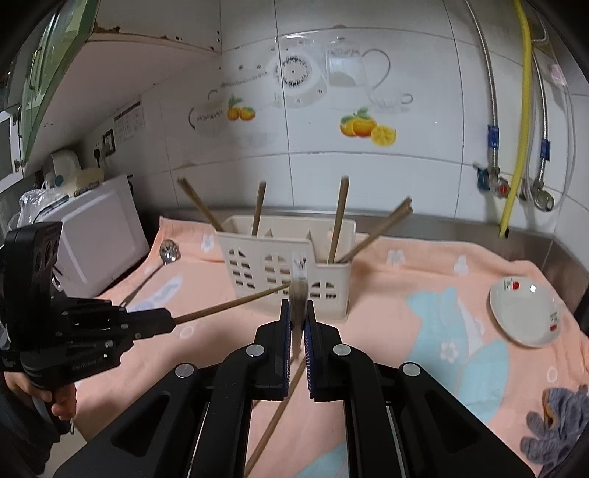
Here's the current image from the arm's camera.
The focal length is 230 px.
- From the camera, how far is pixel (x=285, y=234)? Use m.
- 0.343 m
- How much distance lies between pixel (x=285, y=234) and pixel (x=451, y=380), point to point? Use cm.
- 32.2 cm
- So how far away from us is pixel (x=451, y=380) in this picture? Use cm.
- 20.4 cm
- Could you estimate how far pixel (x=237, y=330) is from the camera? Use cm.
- 33.0 cm
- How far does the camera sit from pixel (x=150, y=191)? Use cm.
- 55.6 cm
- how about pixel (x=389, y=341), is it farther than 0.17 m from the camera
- yes
